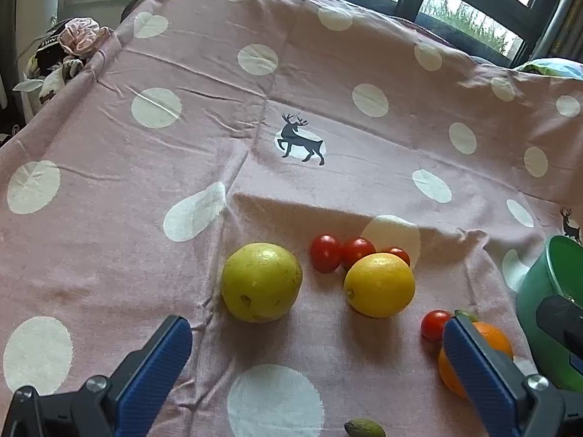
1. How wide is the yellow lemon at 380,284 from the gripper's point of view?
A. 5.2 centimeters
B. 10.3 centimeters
A.
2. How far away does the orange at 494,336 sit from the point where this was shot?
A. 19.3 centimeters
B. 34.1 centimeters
A.
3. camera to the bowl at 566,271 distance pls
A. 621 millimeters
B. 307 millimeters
B.
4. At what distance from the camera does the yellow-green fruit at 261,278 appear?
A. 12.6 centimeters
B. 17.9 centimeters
B.
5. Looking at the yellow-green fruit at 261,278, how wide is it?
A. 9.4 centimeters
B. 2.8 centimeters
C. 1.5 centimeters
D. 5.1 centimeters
D.
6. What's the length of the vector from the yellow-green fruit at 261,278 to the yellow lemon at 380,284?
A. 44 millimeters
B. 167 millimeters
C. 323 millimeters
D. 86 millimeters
D.
